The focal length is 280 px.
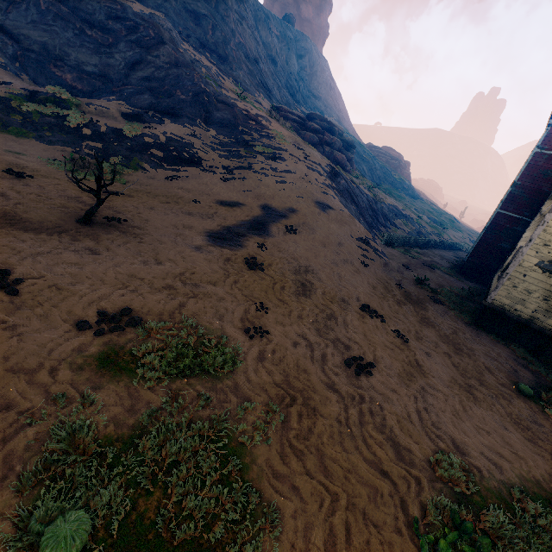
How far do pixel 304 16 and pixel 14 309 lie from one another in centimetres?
9549

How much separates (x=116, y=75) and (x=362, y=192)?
23.7m

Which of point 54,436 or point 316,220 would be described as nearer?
point 54,436

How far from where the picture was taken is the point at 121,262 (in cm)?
646

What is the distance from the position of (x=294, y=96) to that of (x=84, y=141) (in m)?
45.9

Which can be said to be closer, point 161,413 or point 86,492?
point 86,492

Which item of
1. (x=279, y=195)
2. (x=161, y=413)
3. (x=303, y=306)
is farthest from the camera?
(x=279, y=195)

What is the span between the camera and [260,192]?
589 inches

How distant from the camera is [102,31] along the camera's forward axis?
20.2 meters

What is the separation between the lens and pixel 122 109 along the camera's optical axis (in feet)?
58.9

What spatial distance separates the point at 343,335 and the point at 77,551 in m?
5.69

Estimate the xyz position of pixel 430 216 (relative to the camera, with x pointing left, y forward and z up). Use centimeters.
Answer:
(-2863, 5103, 1092)

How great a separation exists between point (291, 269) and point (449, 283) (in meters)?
12.5

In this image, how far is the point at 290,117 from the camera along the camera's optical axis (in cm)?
3048

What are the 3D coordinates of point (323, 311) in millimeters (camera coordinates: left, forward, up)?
(-1309, 7547, -979)

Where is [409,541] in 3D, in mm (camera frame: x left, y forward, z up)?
(-1487, 3080, -2960)

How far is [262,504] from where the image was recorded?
2.94 metres

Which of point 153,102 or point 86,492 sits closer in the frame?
point 86,492

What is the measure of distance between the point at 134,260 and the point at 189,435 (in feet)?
15.8

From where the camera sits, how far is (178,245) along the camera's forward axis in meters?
8.42

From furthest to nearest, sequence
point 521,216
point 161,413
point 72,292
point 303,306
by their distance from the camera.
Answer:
point 521,216, point 303,306, point 72,292, point 161,413

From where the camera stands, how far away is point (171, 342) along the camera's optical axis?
4.48m

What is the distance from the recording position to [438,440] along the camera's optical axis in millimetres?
4645
